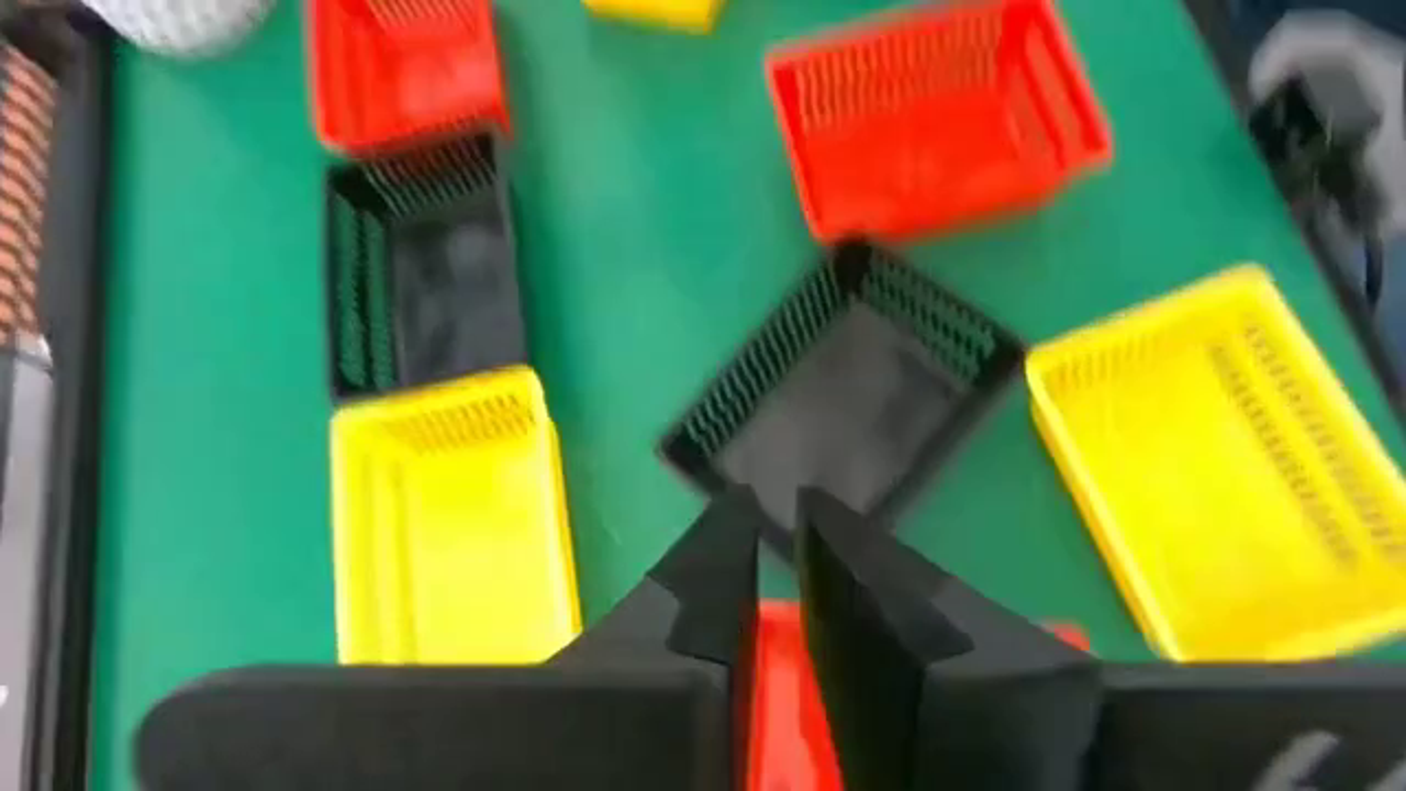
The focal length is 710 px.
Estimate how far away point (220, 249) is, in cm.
47.9
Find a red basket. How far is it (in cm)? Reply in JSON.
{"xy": [407, 73], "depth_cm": 49.2}
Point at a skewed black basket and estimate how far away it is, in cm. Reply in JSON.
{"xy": [866, 376], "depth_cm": 39.5}
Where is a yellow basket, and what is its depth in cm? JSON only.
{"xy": [1233, 475], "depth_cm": 35.0}
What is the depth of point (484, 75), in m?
0.480
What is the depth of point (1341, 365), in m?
0.364
